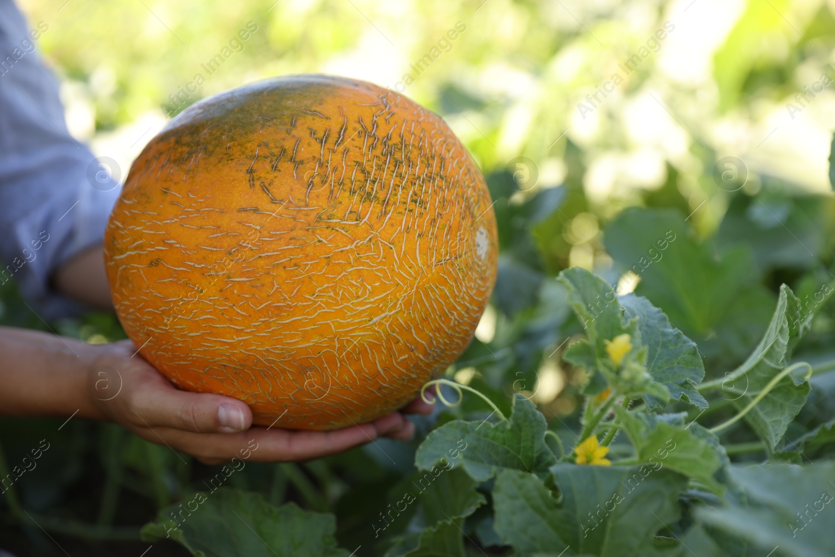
the orange melon at 305,249 breadth - 209mm
